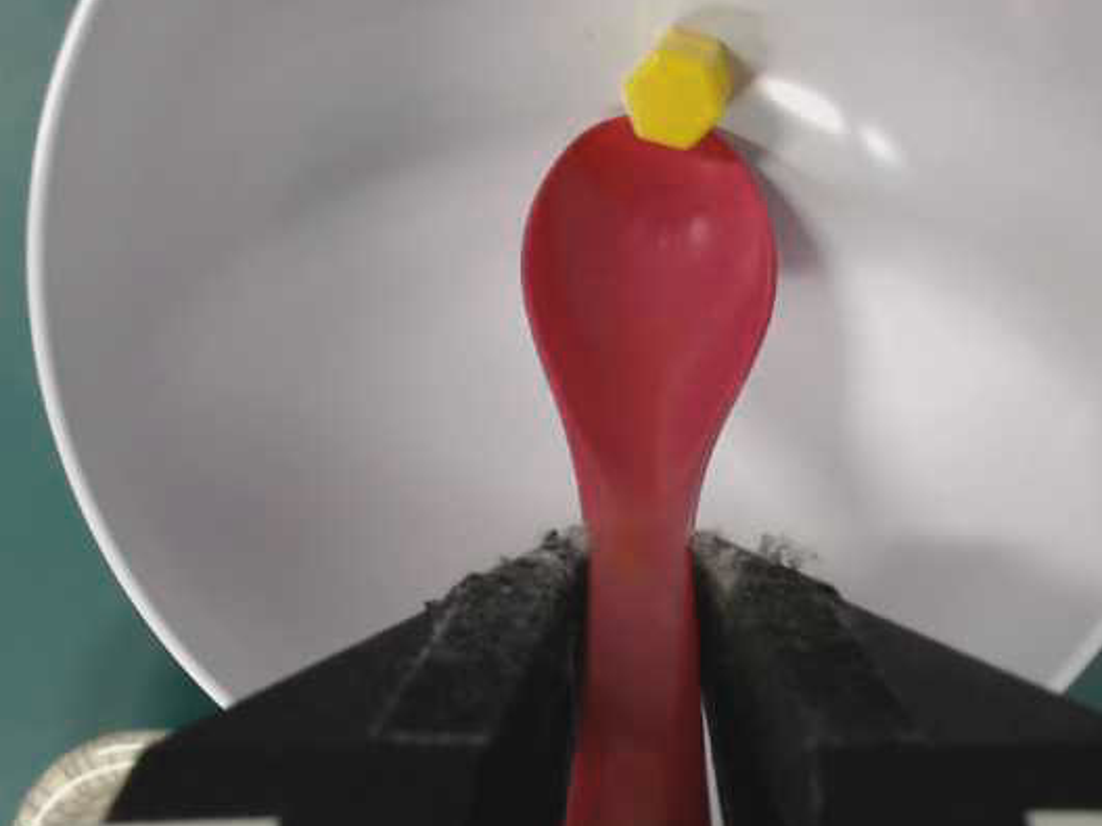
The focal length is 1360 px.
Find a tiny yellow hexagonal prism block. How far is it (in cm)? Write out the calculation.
Position in the image: (680, 88)
Endpoints: (639, 136), (722, 44)
Span in pixels = √((722 - 639)² + (136 - 44)²) = 124 px
Physical span ≈ 1.8 cm
Distance = focal length × physical span / span in pixels = 1360 × 1.8 / 124 = 19.7 cm
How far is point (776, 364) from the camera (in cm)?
22.7
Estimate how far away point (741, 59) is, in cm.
21.1
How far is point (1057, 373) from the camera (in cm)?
19.6
